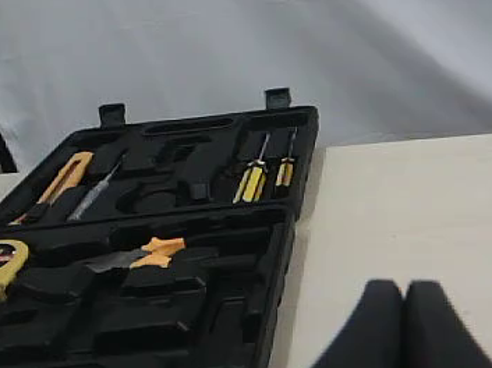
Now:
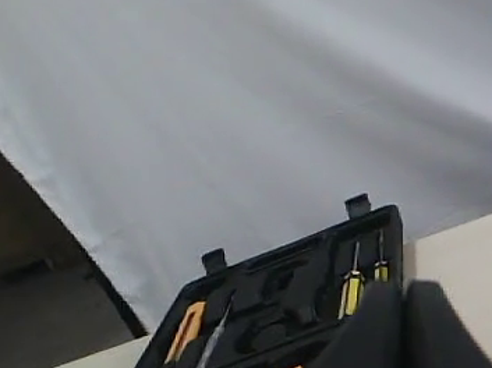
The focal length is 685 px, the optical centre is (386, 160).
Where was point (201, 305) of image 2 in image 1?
[88, 156]
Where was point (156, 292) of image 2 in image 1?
[37, 132]
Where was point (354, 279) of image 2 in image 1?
[257, 168]
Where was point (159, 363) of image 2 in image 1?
[31, 202]
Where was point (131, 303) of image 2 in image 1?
[7, 138]
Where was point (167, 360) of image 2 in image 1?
[40, 201]
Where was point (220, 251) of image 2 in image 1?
[121, 106]
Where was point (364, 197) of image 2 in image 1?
[285, 91]
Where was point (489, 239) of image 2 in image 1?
[400, 162]
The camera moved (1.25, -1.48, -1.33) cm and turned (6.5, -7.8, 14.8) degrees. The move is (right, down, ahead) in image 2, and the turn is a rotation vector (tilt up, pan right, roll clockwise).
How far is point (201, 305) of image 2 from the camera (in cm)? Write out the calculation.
In image 1: (88, 156)
Lens distortion: small
Without the rotation = (88, 156) rotated by (-6.5, 7.8, -14.8) degrees = (208, 294)
Disparity in y = 294 - 305 = -11 px
Pixels from centre = 294 - 160 = 134 px
Depth = (focal length · move down - pixels from centre · move ahead) / disparity = (685 · (-1.48) - 134 · (-1.33)) / (-11) = (-1013.8 - (-178.22)) / (-11) = -835.58 / (-11) = 76.0 cm
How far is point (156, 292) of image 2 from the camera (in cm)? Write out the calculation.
In image 1: (37, 132)
Lens distortion: small
Without the rotation = (37, 132) rotated by (-6.5, 7.8, -14.8) degrees = (158, 283)
Disparity in y = 283 - 292 = -9 px, too small to triangulate
Depth ≈ 110.6 cm
